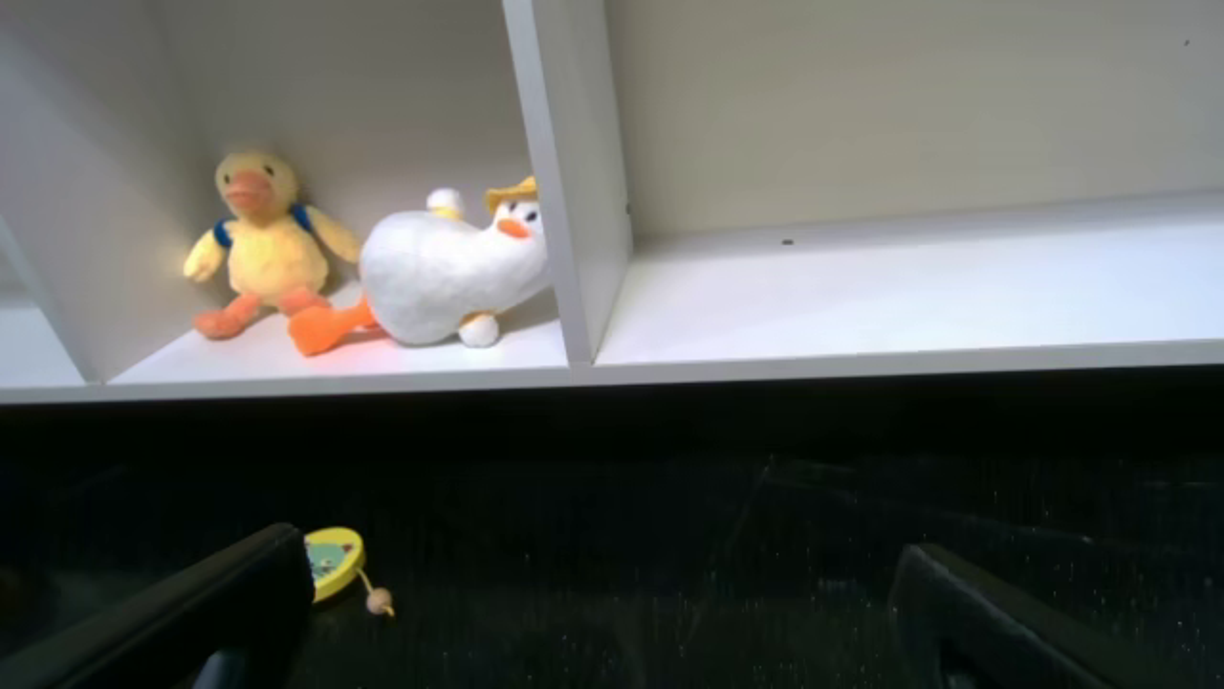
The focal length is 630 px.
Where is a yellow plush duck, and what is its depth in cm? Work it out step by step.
Pixel: (278, 265)
Opposite edges: (205, 234), (326, 275)
Apparent span = √((326 − 205)² + (275 − 234)²) = 128 px
Physical span ≈ 8.5 cm
Depth = focal length × physical span ÷ apparent span = 630 × 8.5 ÷ 128 = 41.8 cm
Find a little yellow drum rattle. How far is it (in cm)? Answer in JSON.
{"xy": [333, 544], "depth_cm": 34.4}
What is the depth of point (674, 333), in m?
0.336
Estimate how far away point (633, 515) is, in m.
0.345
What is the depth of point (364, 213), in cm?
47.2
